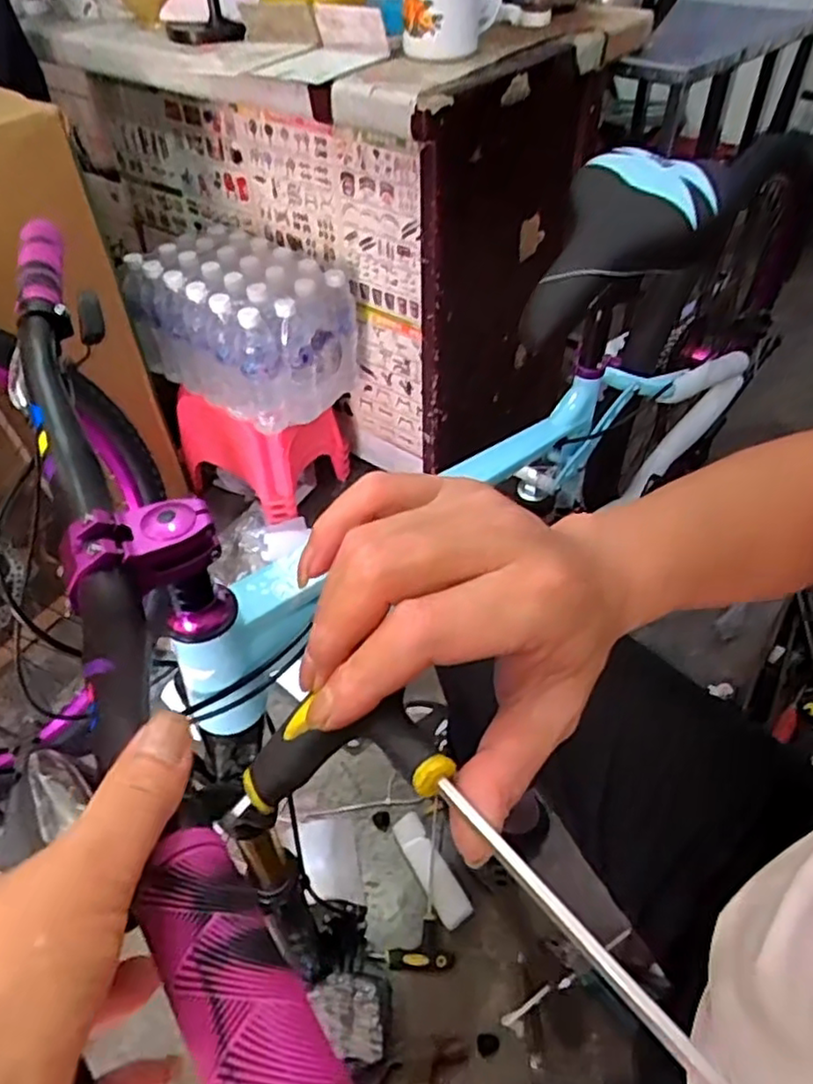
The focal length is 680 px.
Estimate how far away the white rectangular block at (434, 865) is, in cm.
90.1
